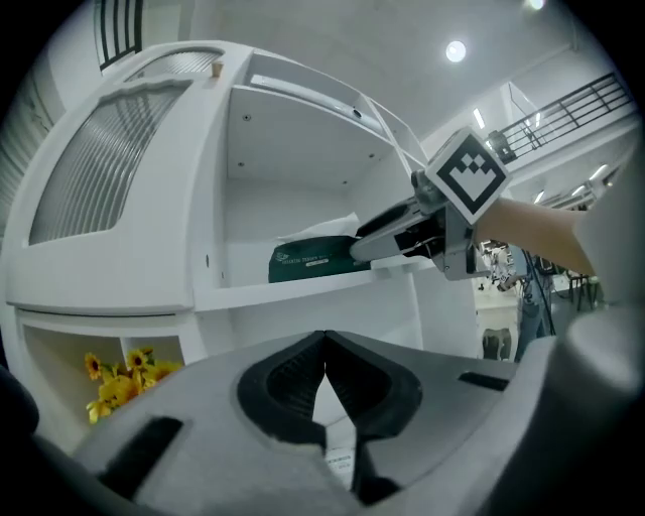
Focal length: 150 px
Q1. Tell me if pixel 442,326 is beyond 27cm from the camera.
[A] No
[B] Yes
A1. B

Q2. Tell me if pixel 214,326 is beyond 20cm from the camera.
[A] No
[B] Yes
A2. A

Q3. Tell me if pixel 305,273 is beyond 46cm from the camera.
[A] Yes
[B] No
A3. B

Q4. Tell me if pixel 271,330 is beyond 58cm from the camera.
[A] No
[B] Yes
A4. A

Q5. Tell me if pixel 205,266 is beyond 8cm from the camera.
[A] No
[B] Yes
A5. B

